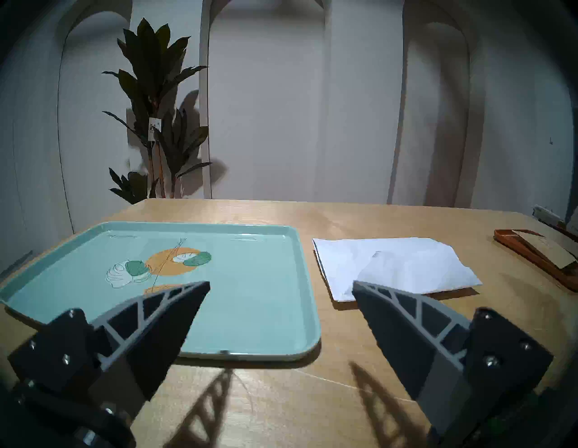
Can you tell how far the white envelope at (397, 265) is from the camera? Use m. 0.22
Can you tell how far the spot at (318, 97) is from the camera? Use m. 1.48
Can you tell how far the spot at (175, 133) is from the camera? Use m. 1.22
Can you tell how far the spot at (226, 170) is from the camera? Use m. 1.61
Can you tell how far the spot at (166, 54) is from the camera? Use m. 0.95
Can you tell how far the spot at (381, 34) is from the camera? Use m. 1.21
